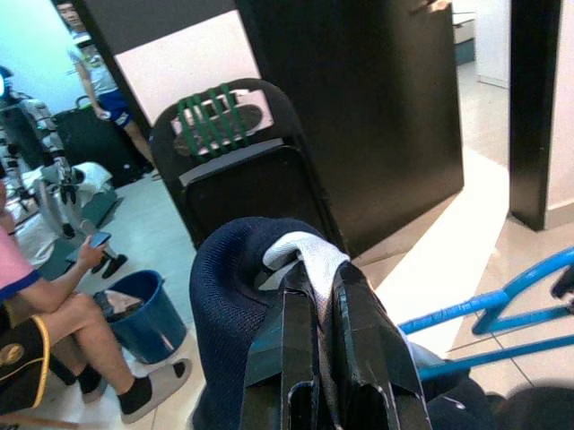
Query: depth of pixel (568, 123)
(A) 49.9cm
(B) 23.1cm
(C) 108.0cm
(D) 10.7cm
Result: C
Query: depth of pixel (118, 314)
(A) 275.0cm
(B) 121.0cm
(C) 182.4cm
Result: B
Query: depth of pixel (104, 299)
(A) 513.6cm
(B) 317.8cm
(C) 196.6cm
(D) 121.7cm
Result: D
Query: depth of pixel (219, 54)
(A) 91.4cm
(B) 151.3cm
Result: A
